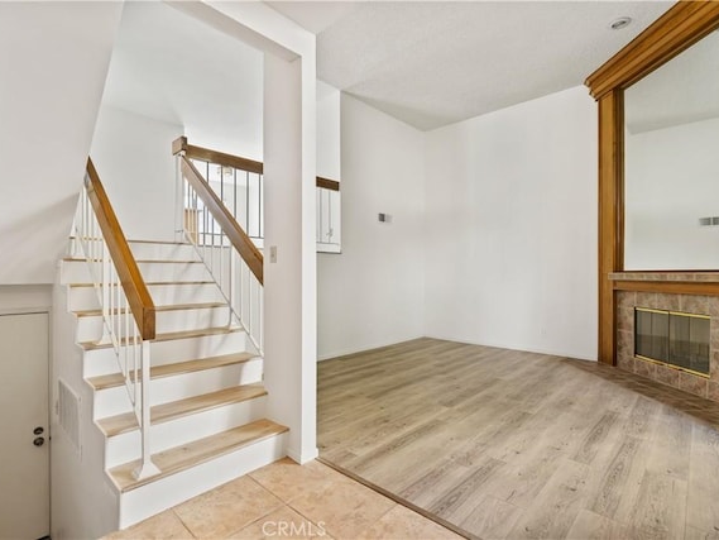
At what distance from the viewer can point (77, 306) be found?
2.47 meters

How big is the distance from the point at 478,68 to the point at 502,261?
234 cm

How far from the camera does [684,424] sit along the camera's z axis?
246 centimetres

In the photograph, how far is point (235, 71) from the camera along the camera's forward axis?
3.75 meters

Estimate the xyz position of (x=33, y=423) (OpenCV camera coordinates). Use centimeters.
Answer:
(-289, 135, 331)

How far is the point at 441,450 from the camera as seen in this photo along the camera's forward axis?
217 centimetres

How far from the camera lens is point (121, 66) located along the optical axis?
12.1 feet

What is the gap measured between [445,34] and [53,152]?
10.1 feet

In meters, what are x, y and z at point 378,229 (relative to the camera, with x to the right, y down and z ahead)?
(0.27, -0.56, 5.09)

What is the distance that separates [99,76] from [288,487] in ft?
7.22

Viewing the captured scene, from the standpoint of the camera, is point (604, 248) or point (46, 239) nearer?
point (46, 239)

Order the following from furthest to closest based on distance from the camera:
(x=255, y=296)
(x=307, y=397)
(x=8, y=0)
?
(x=255, y=296), (x=307, y=397), (x=8, y=0)

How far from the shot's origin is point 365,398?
9.93 feet

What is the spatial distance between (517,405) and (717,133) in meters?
2.75

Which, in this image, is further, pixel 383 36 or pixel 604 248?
pixel 604 248

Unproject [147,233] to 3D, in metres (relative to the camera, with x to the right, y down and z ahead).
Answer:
(-2.90, -0.50, 5.08)

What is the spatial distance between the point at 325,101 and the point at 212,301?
272 cm

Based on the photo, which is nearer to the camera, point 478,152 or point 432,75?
point 432,75

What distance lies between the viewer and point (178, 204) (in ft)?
13.1

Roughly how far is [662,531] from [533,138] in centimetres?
424

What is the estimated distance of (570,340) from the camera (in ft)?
14.1

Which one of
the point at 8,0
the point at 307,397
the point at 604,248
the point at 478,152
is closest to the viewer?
the point at 8,0

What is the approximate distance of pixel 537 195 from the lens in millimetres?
4562
